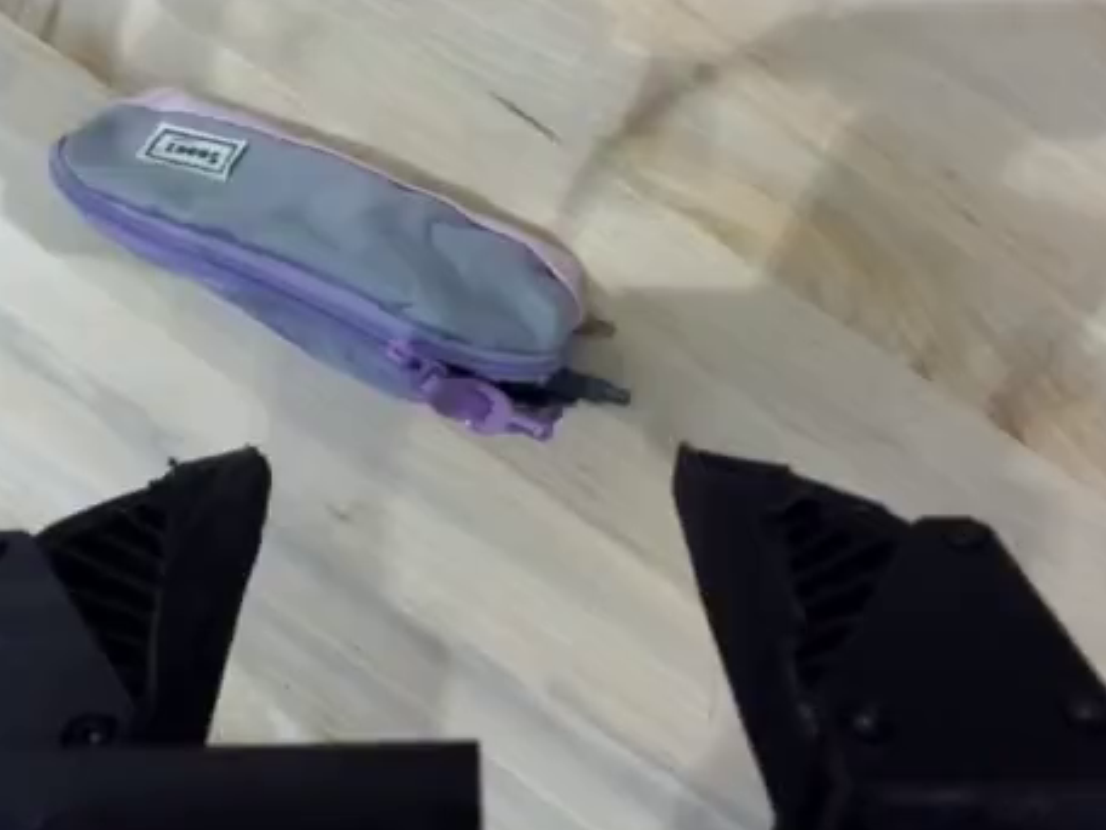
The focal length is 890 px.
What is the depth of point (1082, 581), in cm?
35.7
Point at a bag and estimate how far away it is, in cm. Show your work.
Position in the image: (323, 234)
Edges: (60, 138), (568, 358)
Span in the image = sqrt((568 - 60)**2 + (358 - 138)**2) = 554 px
Actual span ~ 21.8 cm
Distance = focal length * actual span / span in the image = 890 * 21.8 / 554 = 35.0 cm
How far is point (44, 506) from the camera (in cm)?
49.7
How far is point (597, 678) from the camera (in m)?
0.433
